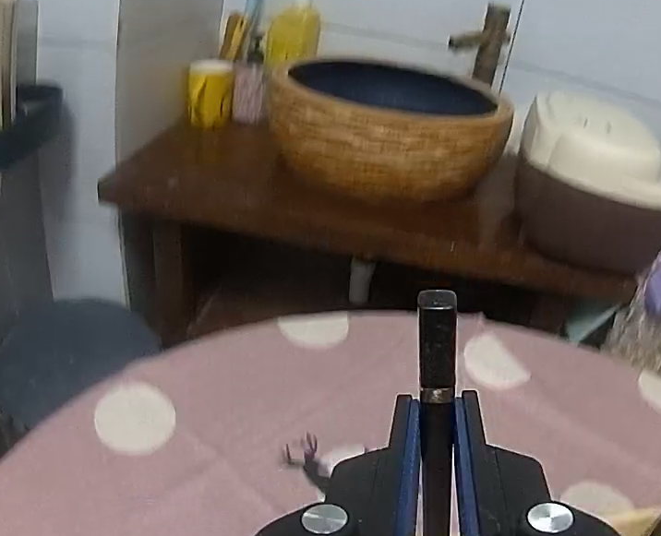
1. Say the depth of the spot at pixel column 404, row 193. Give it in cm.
Estimated at 76.7 cm.
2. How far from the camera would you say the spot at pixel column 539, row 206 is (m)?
Estimated at 0.692 m.
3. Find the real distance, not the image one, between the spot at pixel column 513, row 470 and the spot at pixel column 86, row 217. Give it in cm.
Approximately 93.0 cm.
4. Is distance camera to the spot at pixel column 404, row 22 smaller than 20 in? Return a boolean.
false
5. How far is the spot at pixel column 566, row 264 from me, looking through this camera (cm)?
It's roughly 71.5 cm from the lens.
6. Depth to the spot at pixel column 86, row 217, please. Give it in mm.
Roughly 896 mm from the viewpoint.
